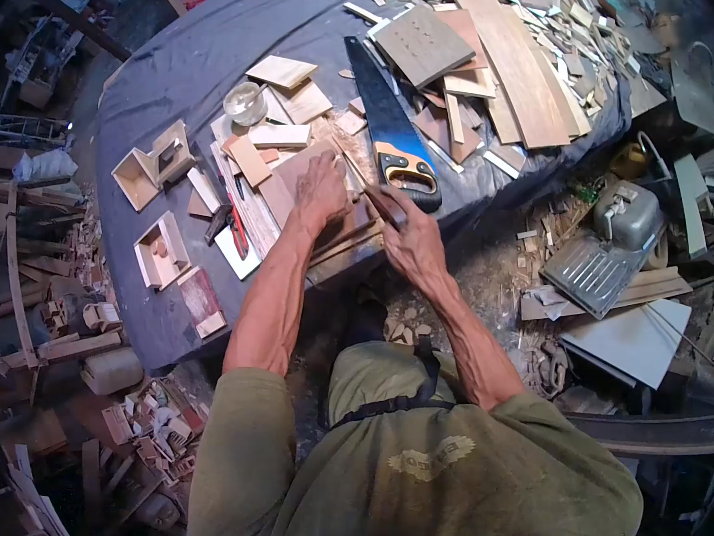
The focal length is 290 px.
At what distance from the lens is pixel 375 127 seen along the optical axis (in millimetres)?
531

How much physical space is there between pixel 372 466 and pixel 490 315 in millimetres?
1236

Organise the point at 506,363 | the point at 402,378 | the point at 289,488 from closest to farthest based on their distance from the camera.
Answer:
the point at 289,488
the point at 506,363
the point at 402,378

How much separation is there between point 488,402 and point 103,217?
111.2 centimetres

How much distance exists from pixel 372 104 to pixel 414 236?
0.371m

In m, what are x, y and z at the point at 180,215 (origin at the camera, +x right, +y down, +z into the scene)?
(-0.413, -0.124, 0.572)

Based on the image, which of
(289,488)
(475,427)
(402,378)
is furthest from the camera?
(402,378)

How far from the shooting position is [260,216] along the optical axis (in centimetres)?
52.4

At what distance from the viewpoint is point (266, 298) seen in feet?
0.968

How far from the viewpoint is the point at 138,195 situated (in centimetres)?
57.9

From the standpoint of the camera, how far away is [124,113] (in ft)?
2.054

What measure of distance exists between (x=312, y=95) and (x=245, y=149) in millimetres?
183

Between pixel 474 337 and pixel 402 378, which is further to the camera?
pixel 402 378

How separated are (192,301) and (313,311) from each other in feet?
2.801

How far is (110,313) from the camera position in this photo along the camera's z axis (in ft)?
4.860

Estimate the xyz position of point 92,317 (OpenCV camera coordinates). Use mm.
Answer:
(-1756, 329, 1271)

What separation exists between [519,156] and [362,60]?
431 mm

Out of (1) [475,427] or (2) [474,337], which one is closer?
(1) [475,427]

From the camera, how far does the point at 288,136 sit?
511mm

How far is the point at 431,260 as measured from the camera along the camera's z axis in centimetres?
34.6

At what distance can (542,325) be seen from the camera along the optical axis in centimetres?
121.2

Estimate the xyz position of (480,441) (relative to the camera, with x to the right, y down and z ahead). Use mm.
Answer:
(118, 164, 216)
